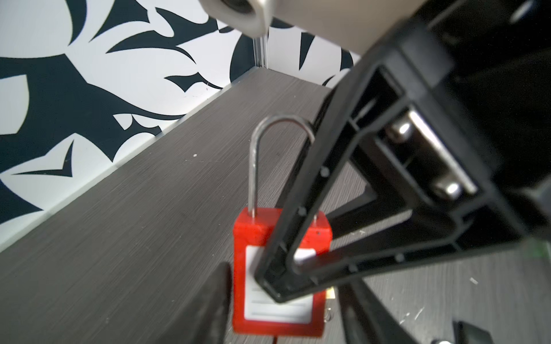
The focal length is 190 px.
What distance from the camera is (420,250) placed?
2.44 inches

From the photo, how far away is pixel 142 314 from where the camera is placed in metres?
0.243

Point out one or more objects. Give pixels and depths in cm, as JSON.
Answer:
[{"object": "red padlock", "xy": [250, 235], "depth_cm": 7.4}]

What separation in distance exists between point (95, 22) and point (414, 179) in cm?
49.8

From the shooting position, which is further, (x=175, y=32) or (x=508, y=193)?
(x=175, y=32)

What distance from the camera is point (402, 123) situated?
0.053 m

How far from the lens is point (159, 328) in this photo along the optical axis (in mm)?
234

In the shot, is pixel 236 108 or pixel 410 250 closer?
pixel 410 250

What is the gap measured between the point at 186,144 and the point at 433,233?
460 millimetres

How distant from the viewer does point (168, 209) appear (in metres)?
0.333

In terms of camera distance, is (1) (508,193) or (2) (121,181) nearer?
(1) (508,193)

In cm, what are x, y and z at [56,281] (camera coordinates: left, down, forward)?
(31.1, 15.1, 26.5)

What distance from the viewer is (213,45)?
1.751ft

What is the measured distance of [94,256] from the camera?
285mm

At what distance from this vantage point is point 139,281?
26.5cm

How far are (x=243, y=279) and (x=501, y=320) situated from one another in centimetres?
36.4

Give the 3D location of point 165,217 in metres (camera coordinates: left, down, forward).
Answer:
(0.197, 0.084, 0.324)

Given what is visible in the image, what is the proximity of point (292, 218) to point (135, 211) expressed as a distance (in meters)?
0.371
